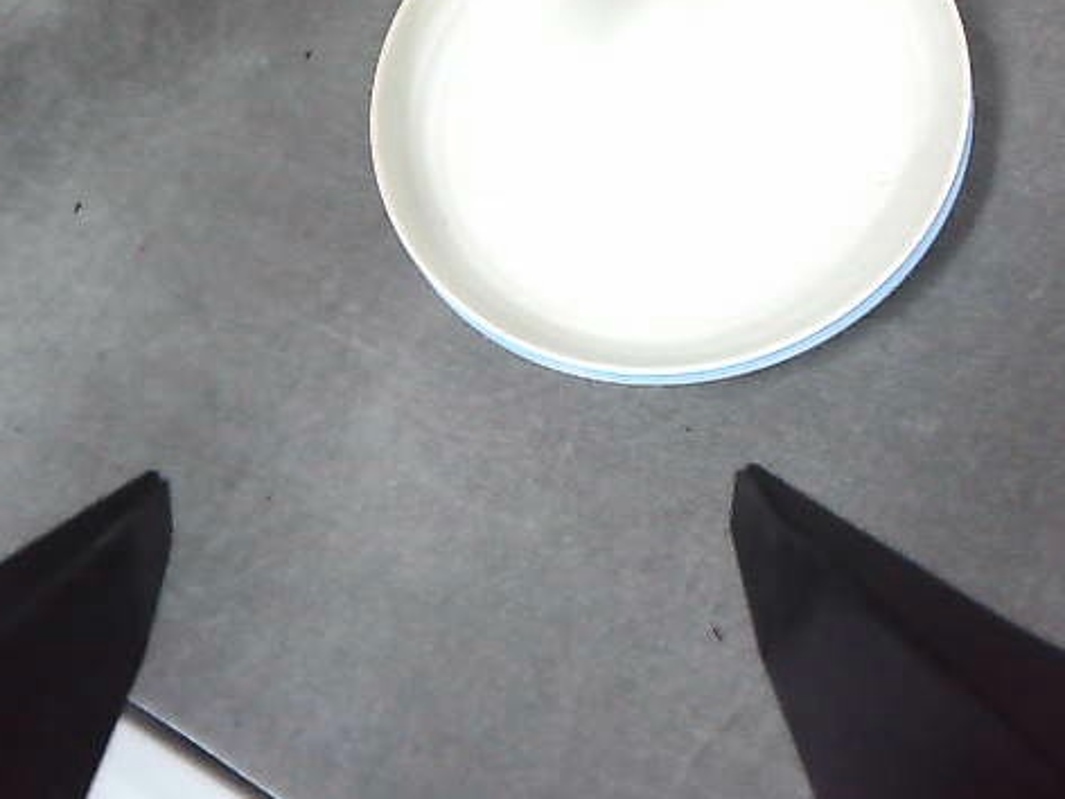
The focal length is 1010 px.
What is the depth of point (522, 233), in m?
0.376
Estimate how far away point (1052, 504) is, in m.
0.297
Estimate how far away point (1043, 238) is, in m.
0.326
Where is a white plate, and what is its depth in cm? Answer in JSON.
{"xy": [671, 102], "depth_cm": 38.1}
